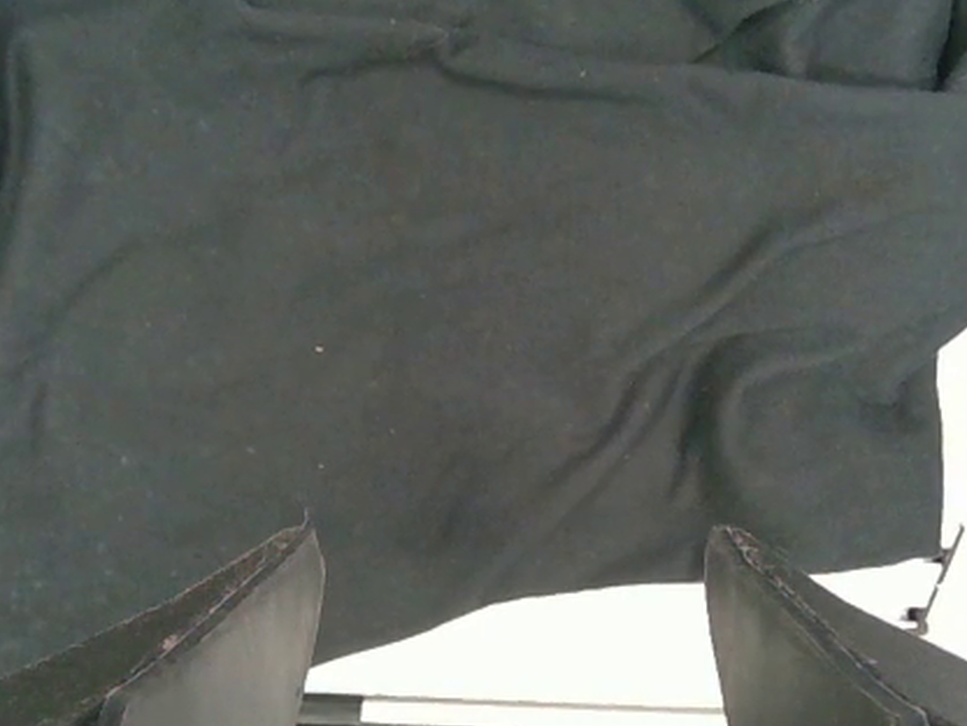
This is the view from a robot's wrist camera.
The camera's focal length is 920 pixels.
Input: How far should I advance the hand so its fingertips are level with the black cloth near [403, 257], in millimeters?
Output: Approximately 121 millimeters.
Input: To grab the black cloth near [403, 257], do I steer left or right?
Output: Left, that's it.
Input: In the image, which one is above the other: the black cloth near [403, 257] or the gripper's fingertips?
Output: In the image, the black cloth near [403, 257] is above the gripper's fingertips.
